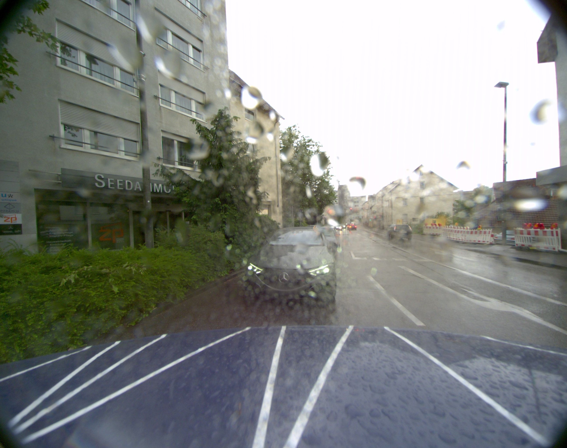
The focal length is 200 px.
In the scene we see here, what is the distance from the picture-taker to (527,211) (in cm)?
2407

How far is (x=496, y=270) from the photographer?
278 inches

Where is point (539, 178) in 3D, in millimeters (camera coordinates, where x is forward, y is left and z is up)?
(9389, -12007, 2244)

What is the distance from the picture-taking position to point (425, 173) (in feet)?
117

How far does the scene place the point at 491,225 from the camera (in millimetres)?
25000

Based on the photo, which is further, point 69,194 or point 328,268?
point 69,194

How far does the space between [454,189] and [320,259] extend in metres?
42.0

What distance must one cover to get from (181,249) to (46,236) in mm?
7467

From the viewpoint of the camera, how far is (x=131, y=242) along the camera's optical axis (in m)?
10.1

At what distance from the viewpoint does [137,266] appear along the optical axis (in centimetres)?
391

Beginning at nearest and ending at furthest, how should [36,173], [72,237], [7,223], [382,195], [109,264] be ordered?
[109,264], [7,223], [36,173], [72,237], [382,195]

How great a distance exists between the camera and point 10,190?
18.8 feet

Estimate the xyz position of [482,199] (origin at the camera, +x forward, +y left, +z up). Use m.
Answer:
(67.67, -67.27, 9.05)

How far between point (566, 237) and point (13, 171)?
2076cm

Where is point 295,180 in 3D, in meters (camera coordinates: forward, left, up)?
(25.27, -1.43, 5.83)

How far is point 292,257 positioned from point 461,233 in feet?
60.9

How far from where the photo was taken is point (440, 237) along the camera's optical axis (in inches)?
802

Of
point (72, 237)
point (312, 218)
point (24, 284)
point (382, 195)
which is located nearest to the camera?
point (24, 284)

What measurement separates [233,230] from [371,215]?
6708cm

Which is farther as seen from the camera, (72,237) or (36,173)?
(72,237)

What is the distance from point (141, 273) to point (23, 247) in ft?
18.6

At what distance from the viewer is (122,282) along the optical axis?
313 cm

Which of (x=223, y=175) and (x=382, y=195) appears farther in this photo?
(x=382, y=195)
